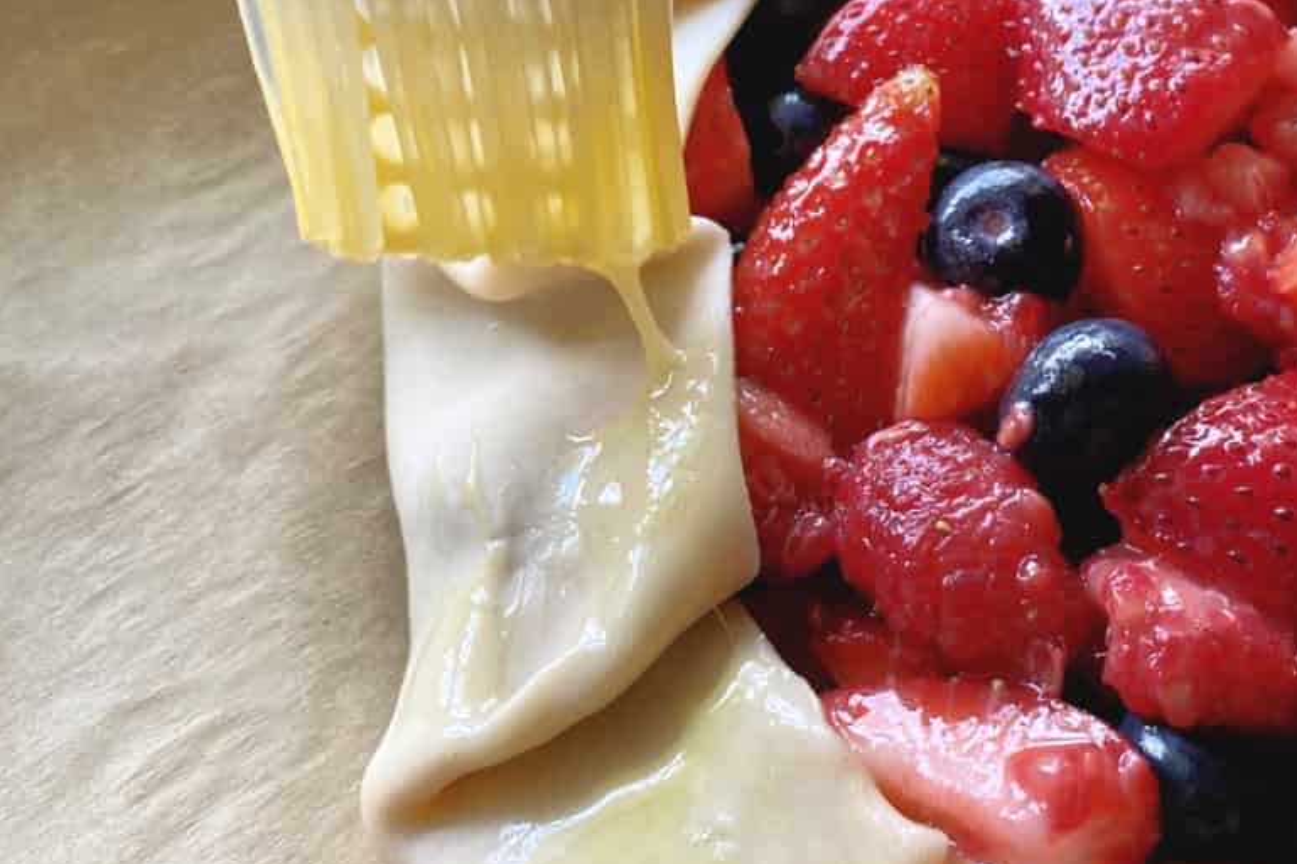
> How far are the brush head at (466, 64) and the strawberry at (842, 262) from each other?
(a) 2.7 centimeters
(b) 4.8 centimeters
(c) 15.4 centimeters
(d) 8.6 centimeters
(b)
